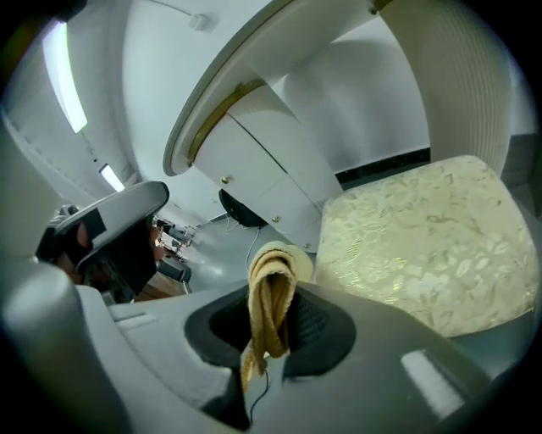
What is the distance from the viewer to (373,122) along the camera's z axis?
439mm

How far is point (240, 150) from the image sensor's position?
0.301 m

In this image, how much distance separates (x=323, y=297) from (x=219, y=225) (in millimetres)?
2506

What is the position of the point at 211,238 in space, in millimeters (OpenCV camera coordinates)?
(-1113, 399, 2265)

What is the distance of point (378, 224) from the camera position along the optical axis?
15.1cm

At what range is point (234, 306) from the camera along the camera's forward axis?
0.223ft

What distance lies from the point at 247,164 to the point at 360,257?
0.321m

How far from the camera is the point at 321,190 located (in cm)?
42.7

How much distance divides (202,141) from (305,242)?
1.800 feet

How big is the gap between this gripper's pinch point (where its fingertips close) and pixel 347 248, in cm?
13.5

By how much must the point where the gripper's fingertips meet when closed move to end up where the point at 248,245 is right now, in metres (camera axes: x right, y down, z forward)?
(-0.220, 0.237, 1.187)

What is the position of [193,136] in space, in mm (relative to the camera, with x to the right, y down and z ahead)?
(-191, -202, 258)

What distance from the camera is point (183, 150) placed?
0.272 metres

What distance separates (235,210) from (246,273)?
609 mm

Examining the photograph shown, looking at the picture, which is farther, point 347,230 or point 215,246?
point 215,246

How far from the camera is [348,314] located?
50mm

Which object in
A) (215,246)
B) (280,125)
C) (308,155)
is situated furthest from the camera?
(215,246)

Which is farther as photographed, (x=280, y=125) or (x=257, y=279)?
(x=280, y=125)

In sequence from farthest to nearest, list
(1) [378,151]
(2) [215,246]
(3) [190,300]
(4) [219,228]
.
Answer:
(4) [219,228] > (2) [215,246] > (1) [378,151] > (3) [190,300]

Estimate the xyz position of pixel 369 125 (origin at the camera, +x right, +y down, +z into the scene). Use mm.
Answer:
(495, -462, 459)

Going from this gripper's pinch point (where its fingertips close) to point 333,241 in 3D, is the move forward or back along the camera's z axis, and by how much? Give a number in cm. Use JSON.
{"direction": "forward", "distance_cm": 8.8}

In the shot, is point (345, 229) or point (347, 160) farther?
point (347, 160)

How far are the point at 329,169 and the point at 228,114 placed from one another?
405 mm

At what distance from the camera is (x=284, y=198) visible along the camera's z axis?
40.6 centimetres

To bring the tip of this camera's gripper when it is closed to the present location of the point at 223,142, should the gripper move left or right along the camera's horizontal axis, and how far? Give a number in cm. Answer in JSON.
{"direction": "left", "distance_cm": 11.2}

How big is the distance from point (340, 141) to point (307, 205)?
1.645ft

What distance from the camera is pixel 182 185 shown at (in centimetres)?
181.0
